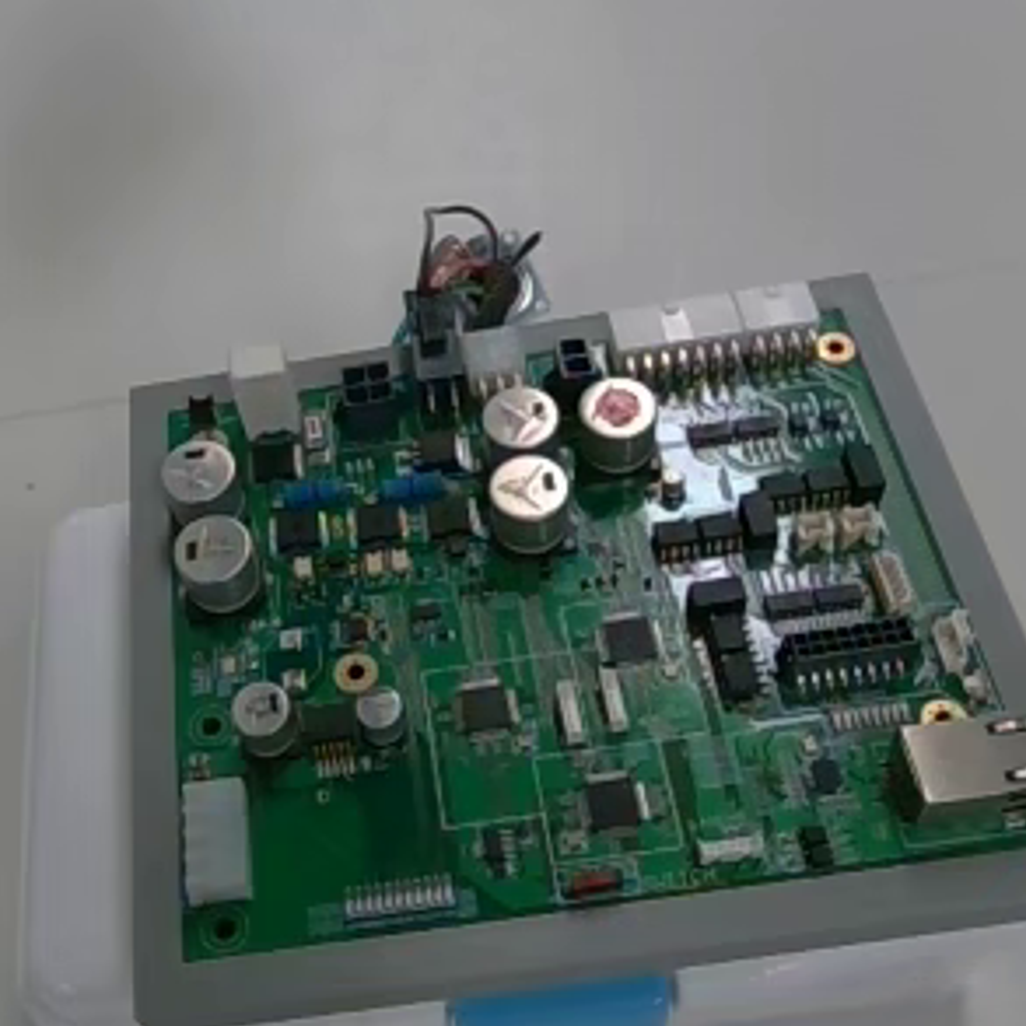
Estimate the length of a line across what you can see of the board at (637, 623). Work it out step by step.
Actual size: about 17.0 cm
Opposite edges: (176, 686), (950, 582)
Size in the image = sqrt((950 - 176)^2 + (686 - 582)^2) = 781 px
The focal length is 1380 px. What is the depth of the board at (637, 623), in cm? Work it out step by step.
Depth = focal length * actual size / size in the image = 1380 * 17.0 / 781 = 30.0 cm
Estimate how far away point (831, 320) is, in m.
0.340
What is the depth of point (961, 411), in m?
0.486
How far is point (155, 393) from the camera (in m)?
0.357
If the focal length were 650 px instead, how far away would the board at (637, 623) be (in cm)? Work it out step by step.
Depth = focal length * actual size / size in the image = 650 * 17.0 / 781 = 14.1 cm
